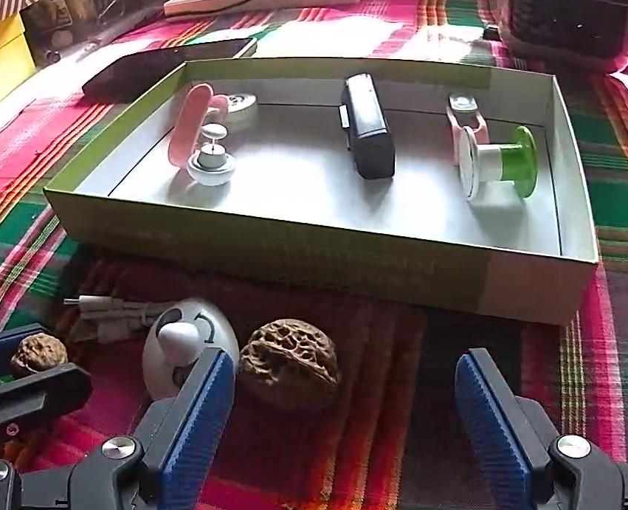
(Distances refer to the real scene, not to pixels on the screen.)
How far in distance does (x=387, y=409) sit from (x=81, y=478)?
0.334 ft

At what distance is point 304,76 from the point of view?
0.27 m

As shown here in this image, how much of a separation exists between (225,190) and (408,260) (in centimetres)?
11.9

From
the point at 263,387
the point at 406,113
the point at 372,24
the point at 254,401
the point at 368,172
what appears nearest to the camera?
the point at 263,387

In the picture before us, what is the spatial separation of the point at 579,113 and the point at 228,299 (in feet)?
0.82

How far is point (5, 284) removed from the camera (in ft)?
0.69

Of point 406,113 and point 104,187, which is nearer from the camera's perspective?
point 104,187

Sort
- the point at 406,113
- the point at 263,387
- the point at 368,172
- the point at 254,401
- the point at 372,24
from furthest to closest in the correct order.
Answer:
the point at 372,24 > the point at 406,113 > the point at 368,172 > the point at 254,401 > the point at 263,387

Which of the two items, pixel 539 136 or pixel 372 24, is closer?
pixel 539 136

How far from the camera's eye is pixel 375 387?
0.15 m

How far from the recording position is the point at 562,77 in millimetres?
288

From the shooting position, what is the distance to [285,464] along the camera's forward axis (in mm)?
134

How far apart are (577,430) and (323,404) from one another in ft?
0.28

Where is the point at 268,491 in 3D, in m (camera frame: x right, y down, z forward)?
(-0.015, 0.074, 0.128)

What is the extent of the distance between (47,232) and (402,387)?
21.7 cm

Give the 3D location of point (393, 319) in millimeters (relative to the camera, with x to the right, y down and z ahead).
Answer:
(30, 24, 167)

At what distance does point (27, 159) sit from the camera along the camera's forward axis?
0.31 metres

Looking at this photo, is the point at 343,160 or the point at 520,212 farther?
the point at 343,160

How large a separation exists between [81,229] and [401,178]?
0.535 ft

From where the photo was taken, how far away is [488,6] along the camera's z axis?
0.43 metres

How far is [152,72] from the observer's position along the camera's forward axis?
35.2 centimetres

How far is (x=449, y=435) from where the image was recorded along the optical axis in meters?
0.13

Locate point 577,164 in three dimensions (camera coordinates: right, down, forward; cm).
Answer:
(10.9, -3.7, 16.3)
